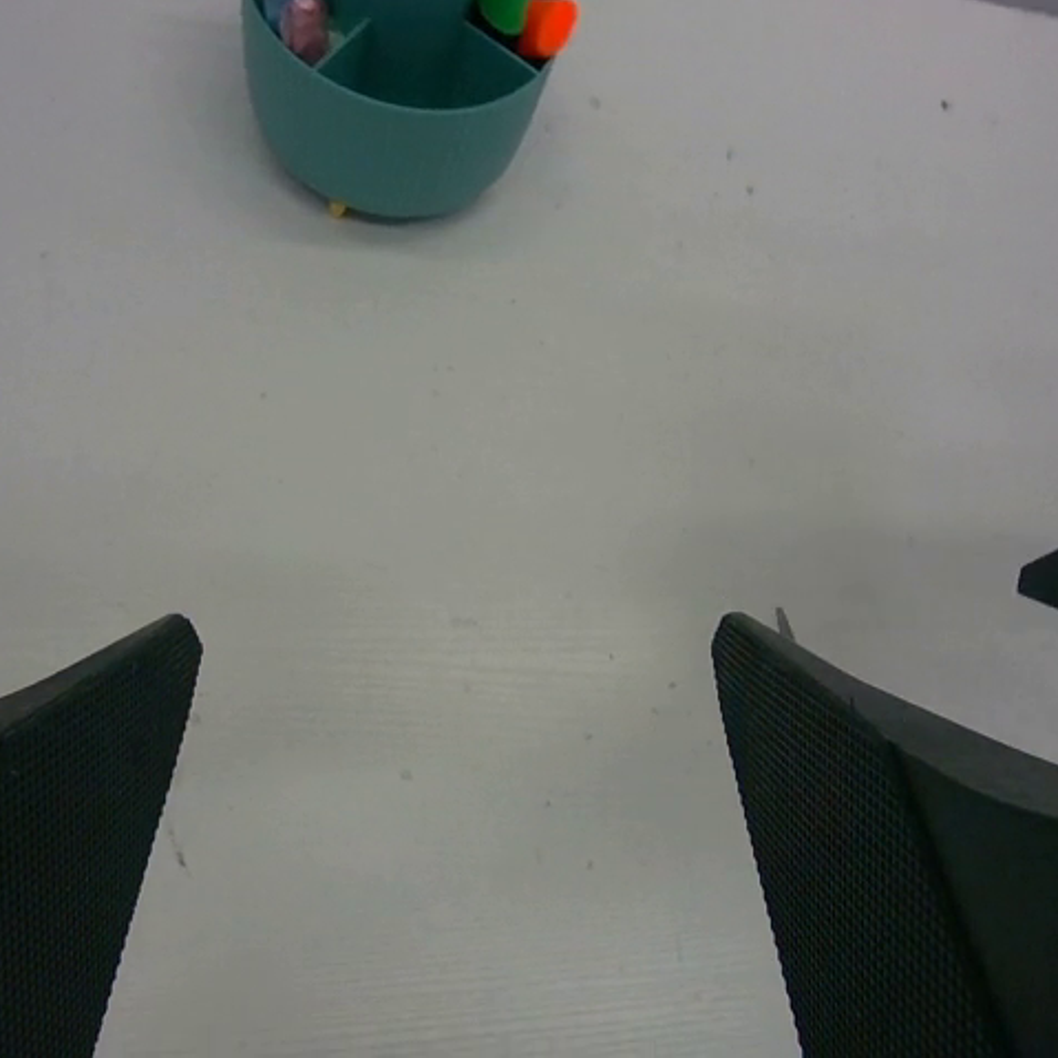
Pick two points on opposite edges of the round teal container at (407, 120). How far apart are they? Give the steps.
Real size ~ 13.2 cm
Opposite edges: (255, 108), (533, 108)
Apparent size = 533 - 255 = 278 px
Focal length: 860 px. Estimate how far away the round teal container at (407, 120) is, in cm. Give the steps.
Distance = focal length * real size / apparent size = 860 * 13.2 / 278 = 40.8 cm
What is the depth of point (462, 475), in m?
0.42
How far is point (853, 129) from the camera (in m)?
0.56
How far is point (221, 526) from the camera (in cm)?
39.0
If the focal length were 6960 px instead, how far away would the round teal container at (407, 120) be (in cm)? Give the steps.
Distance = focal length * real size / apparent size = 6960 * 13.2 / 278 = 330.5 cm
